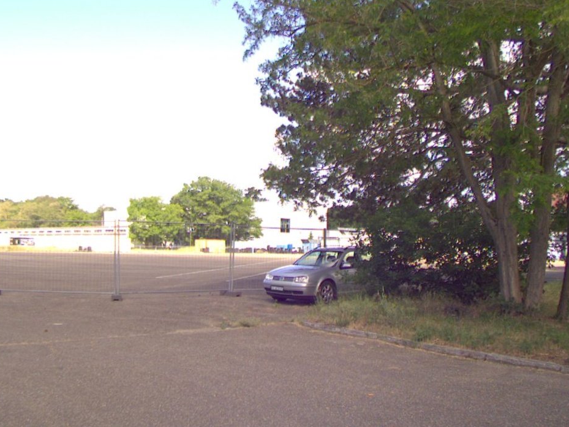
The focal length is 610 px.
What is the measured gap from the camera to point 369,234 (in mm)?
14070

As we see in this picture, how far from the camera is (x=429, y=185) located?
15183 millimetres

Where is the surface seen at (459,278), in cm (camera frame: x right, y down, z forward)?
(371, 135, 1342)

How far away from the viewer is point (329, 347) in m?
9.06

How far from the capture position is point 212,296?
16.3m

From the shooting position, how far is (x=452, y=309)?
11.6 metres

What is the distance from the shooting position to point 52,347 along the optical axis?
8.12 metres

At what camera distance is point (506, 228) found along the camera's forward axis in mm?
11627

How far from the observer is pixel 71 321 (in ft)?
36.0

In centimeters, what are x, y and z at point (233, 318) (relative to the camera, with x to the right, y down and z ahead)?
(-103, 205, 1214)

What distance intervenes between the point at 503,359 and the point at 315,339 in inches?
108

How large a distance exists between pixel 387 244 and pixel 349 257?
1734 millimetres

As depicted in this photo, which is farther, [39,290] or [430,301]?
[39,290]

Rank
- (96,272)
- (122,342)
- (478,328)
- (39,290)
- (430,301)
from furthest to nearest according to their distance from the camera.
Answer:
(96,272) → (39,290) → (430,301) → (478,328) → (122,342)

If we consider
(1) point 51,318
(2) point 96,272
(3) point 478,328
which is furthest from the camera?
(2) point 96,272

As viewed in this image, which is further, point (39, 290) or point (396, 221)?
point (39, 290)

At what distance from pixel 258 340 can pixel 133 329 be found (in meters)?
2.31

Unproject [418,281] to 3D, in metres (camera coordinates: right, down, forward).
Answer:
(2.98, 1.49, 14.01)

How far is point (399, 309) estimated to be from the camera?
432 inches

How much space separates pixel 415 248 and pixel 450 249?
787 millimetres

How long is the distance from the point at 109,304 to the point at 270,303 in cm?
389

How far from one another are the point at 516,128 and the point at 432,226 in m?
3.51

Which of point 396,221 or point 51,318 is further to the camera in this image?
point 396,221
